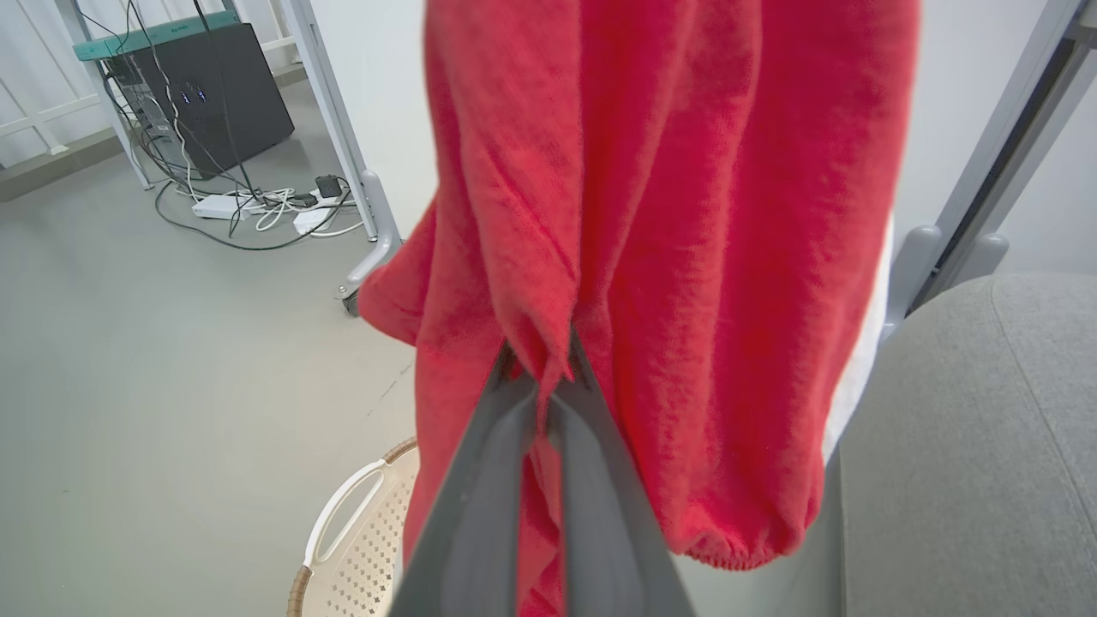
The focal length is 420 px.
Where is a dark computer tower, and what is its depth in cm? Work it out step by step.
Pixel: (260, 122)
Edge pixels: (141, 125), (269, 71)
Size in pixels = √((269 - 141)² + (125 - 71)²) = 139 px
Physical size ≈ 54.3 cm
Depth = focal length × physical size / size in pixels = 420 × 54.3 / 139 = 164.1 cm
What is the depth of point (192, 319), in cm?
93.3
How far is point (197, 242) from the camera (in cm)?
120.8
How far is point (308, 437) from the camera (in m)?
0.670
